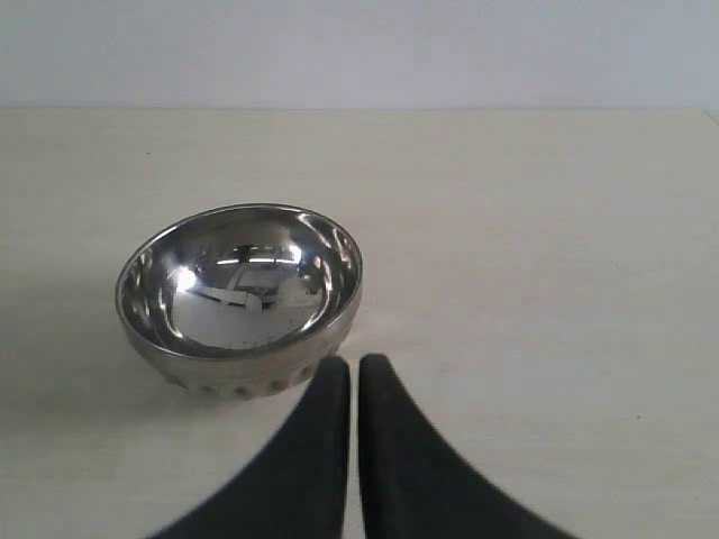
Operator: How far away does the spot at column 516, row 69 sit from the point where this was shot? [m] Answer in JSON.
Robot: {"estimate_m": 0.631}
Operator: I need the actual distance from the spot at column 504, row 113 to the spot at column 176, row 323, not the on-screen one. [m] Answer in JSON.
Robot: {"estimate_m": 0.480}
Operator: Tell me how far into the scene the spot at column 551, row 371 sits, measured from the camera. [m] Answer in JSON.
Robot: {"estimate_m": 0.341}
